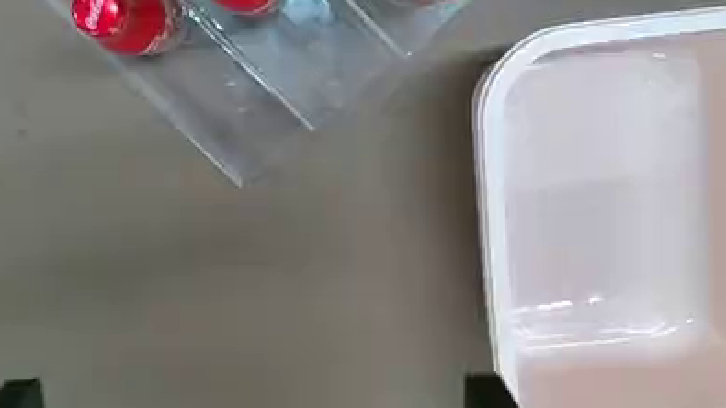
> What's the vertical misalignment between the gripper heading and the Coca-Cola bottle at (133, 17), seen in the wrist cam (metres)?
0.090 up
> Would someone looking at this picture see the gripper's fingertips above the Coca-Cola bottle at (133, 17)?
no
